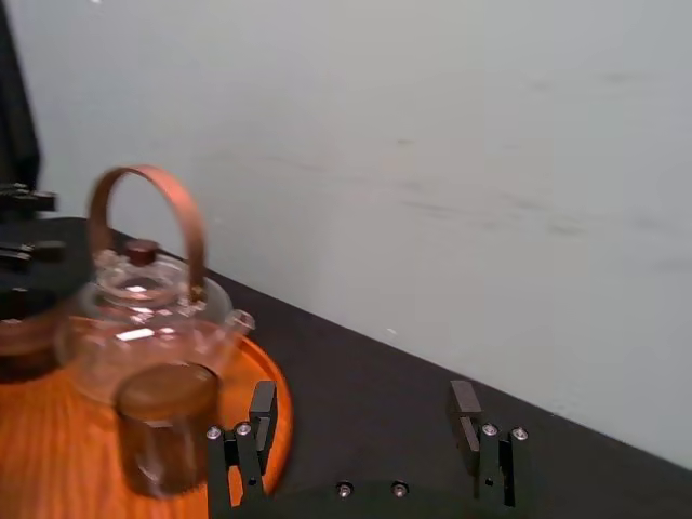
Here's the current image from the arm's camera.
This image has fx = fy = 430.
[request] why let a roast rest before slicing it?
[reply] Resting helps the meat hold on to its juices when it's cut.
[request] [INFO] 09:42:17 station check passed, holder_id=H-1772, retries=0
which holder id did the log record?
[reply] H-1772
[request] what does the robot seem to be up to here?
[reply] Handling a tea set
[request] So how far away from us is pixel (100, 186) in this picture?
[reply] Around 13.6 in
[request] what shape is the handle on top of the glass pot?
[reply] It's a tall curved arch.
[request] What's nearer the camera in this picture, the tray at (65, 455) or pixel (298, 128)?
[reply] The tray at (65, 455)
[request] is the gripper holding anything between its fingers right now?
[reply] No, the space between the fingers is empty.
